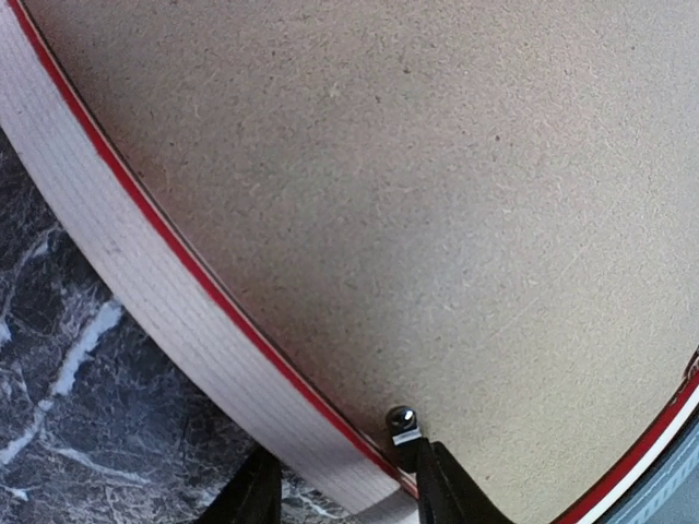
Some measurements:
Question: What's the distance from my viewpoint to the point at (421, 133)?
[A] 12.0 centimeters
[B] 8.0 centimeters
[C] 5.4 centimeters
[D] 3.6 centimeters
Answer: B

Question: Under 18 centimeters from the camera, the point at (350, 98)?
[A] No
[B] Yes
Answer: B

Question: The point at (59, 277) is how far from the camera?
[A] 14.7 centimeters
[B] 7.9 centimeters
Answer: B

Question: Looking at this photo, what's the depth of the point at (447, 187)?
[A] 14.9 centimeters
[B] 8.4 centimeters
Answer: B

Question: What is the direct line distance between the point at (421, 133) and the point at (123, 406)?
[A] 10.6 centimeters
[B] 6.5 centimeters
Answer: A

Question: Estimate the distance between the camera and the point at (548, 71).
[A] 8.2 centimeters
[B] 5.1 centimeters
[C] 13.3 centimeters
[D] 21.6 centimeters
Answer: A

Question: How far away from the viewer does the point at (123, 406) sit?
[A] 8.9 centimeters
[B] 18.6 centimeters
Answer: A

